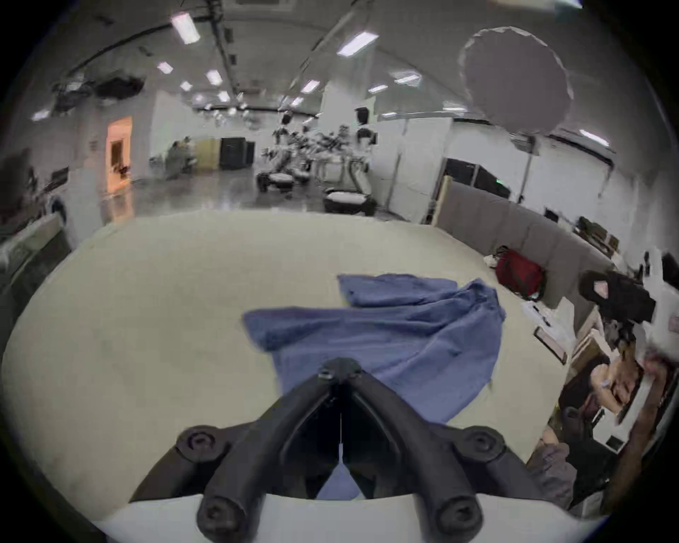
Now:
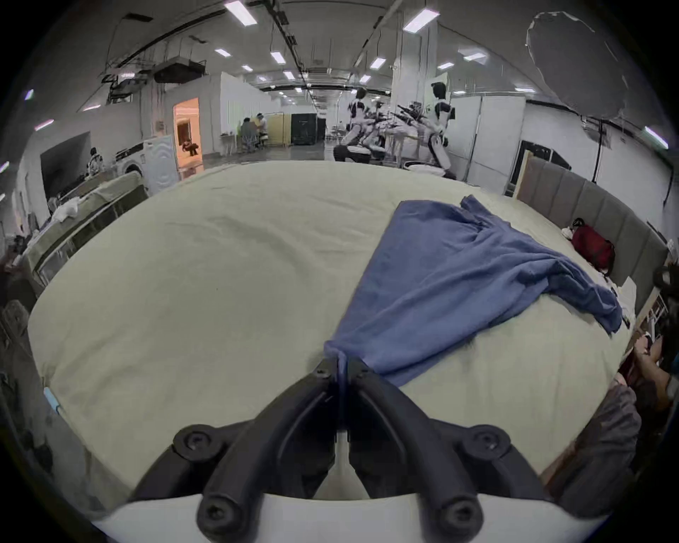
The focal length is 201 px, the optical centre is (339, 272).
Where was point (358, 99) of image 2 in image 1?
[283, 125]
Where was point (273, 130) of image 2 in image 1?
[202, 153]
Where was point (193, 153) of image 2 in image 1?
[123, 176]
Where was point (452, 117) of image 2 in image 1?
[373, 142]
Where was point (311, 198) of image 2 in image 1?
[175, 297]
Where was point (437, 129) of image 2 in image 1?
[357, 156]
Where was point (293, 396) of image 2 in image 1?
on the gripper
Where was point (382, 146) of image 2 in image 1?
[308, 170]
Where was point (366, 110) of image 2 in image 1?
[292, 135]
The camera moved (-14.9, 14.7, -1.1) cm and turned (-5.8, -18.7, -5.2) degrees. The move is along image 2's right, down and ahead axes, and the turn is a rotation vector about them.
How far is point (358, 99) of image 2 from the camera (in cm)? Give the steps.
Same point in image 1: (283, 125)
Lens distortion: too large to triangulate
Estimated depth ≈ 270.2 cm
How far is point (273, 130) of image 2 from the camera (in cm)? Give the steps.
Same point in image 1: (202, 153)
Lens distortion: too large to triangulate
Estimated depth ≈ 601.8 cm
